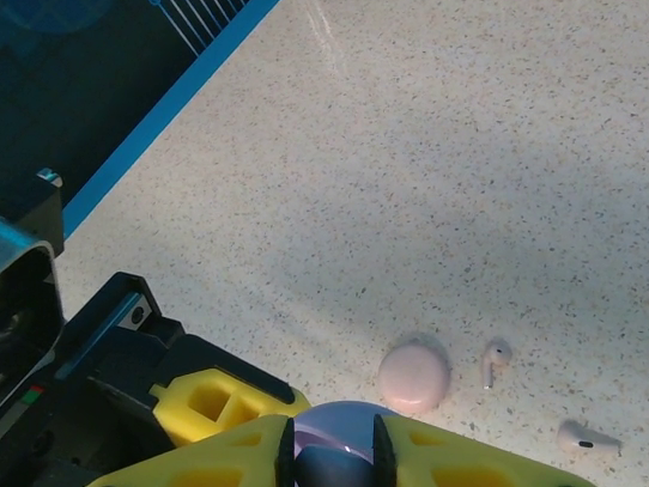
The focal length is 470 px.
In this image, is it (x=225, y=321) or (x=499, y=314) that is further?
(x=225, y=321)

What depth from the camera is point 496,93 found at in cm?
44.3

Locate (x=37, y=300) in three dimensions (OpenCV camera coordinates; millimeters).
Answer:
(-65, 13, 105)

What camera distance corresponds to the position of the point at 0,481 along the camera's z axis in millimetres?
105

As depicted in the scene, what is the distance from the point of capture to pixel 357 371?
1.176 feet

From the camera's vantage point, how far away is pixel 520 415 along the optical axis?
300 millimetres

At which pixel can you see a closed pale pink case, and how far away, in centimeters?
[412, 375], 32.1 centimeters

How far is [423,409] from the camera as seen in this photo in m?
0.314

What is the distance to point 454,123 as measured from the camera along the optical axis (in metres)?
0.445

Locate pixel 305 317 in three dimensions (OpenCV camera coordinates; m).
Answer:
(-0.016, 0.064, 0.401)

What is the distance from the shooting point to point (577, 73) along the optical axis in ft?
1.376

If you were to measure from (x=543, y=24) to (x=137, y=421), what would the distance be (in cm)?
50.4

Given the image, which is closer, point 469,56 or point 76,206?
point 469,56

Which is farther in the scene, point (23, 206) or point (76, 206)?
point (76, 206)

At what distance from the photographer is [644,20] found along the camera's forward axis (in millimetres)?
420

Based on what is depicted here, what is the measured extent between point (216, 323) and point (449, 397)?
22.3cm

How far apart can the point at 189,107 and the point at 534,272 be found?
0.491 m

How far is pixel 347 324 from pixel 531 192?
183mm
